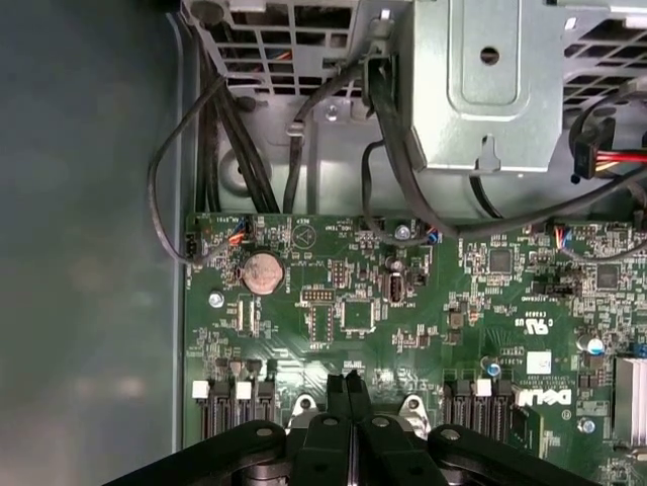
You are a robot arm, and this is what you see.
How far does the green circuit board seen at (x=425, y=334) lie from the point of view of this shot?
The depth is 8.1 inches.
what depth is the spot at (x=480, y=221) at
Around 8.4 inches.
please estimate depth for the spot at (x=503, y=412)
I'd estimate 7.9 inches.
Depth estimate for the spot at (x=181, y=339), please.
I'd estimate 8.0 inches.
